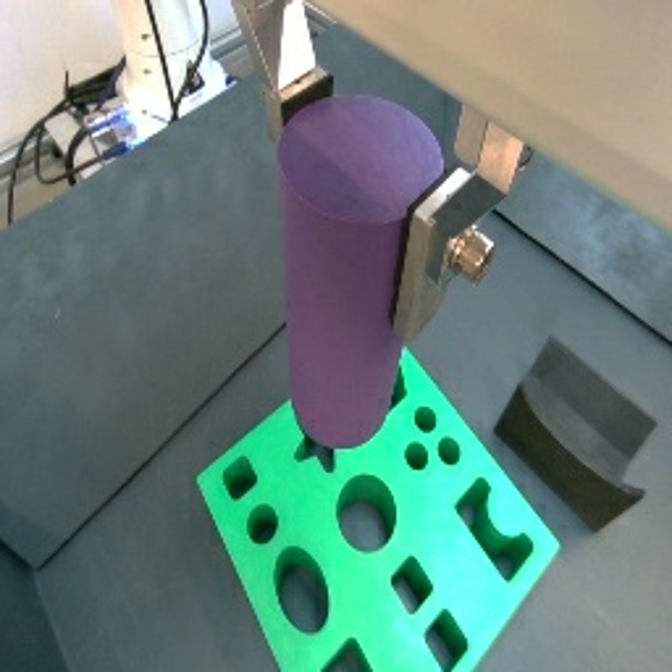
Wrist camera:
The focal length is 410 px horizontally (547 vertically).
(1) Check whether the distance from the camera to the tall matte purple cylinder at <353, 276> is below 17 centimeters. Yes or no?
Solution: Yes.
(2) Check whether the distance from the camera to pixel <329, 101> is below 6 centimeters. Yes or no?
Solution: No.
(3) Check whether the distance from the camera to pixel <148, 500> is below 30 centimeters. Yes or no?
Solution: No.
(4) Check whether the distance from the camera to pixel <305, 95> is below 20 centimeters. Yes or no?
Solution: Yes.
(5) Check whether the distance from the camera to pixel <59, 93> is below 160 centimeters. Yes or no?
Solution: Yes.
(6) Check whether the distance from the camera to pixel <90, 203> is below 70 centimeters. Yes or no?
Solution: Yes.
